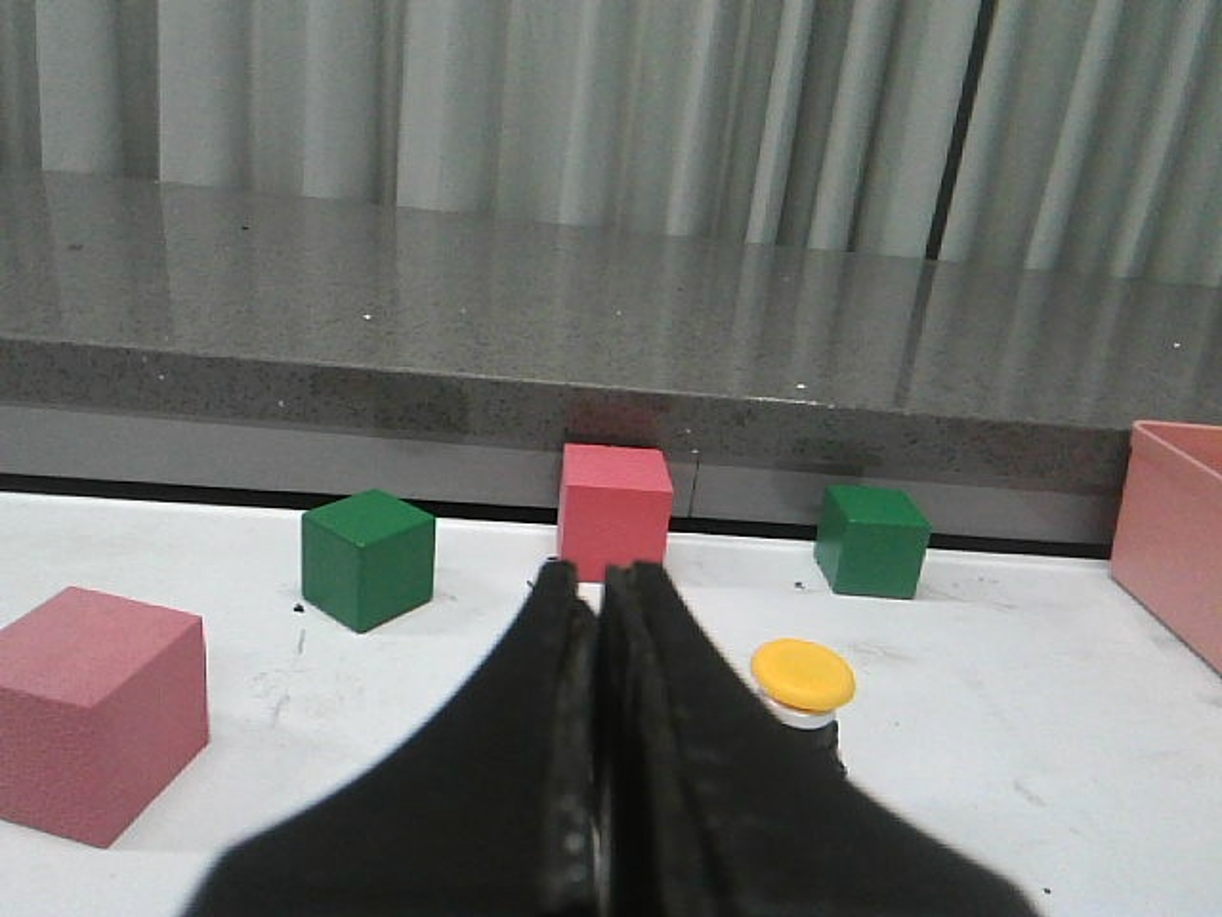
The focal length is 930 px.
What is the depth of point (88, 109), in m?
1.076
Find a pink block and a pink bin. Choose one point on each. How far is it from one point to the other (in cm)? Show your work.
Pink block: pixel (104, 696), depth ~ 31.2 cm
Pink bin: pixel (1169, 530), depth ~ 54.6 cm
Offset across the image ~ 49.0 cm
Depth offset = 54.6 - 31.2 = 23.4 cm
Distance = sqrt(offset across the image**2 + depth offset**2) = sqrt(49.0**2 + 23.4**2) = 54.3 cm
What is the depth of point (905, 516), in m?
0.544
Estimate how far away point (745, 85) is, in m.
1.149
